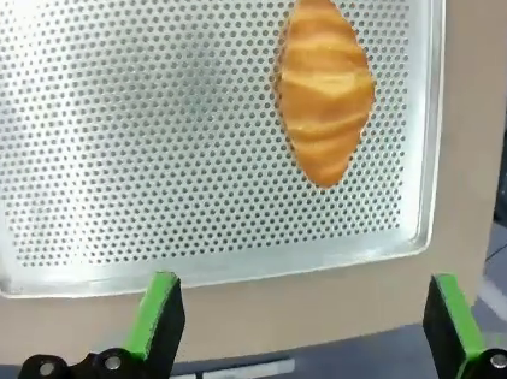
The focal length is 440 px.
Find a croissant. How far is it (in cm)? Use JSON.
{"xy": [326, 88], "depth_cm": 29.0}
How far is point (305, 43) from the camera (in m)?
0.291
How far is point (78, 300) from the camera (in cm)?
34.4
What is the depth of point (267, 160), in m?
0.347
